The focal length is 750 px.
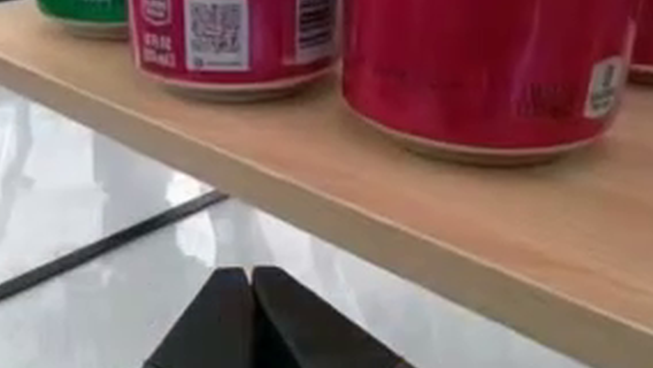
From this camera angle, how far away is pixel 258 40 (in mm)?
205

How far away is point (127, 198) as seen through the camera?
451 millimetres

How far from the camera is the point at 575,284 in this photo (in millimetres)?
142

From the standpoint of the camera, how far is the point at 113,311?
352 millimetres

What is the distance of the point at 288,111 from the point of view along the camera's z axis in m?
0.206

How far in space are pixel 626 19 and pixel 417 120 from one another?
4.7cm

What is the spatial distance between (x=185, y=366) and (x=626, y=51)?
0.455ft

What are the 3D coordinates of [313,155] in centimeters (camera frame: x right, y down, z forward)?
(-0.4, -0.7, 18.2)

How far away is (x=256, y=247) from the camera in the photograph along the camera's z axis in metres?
0.412

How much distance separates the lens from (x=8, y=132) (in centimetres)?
52.6

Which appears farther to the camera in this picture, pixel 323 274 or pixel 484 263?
pixel 323 274

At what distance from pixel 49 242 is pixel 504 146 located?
299 mm

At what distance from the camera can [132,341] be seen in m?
0.333

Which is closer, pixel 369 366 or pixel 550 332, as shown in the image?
pixel 369 366

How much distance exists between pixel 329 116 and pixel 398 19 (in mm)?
42

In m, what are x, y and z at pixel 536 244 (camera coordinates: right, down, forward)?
(0.039, 0.012, 0.152)

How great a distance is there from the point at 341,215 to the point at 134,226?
0.284m

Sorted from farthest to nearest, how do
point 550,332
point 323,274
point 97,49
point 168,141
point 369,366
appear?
point 323,274 → point 97,49 → point 168,141 → point 550,332 → point 369,366

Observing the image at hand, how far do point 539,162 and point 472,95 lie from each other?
0.095 feet

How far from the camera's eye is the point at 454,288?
152 mm

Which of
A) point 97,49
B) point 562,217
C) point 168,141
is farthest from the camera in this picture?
point 97,49

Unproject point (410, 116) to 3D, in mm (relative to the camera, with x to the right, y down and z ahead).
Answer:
(18, -15, 173)

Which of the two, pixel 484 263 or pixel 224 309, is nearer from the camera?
pixel 224 309
